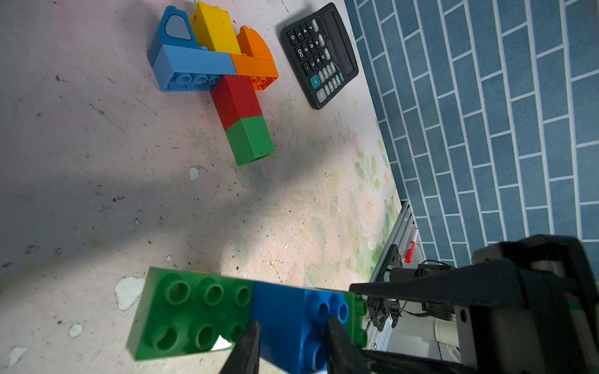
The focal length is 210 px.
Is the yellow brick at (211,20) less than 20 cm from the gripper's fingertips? no
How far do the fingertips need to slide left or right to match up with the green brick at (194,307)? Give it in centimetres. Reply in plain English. The left/right gap between the gripper fingers and the green brick at (194,307) measures 4.3 cm to the left.
